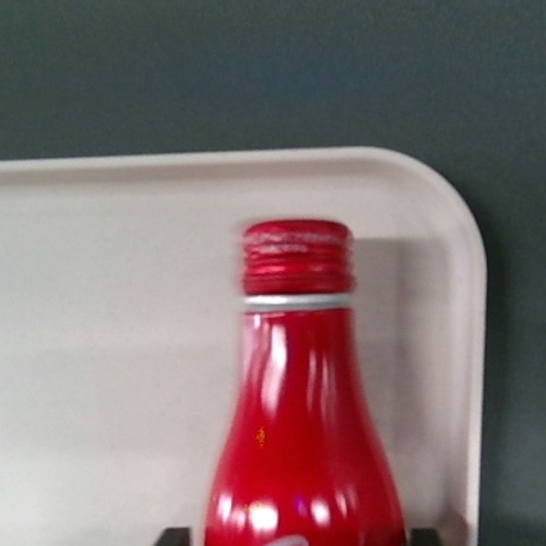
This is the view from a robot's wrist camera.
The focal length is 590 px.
Input: If a printed copy of the photo were rotated by 180 degrees twice, where would the tray near x=37, y=311 be, left or right?
Output: Left.
Input: For someone standing in front of the camera and facing it, is the tray near x=37, y=311 to their left or right?
Output: Right.
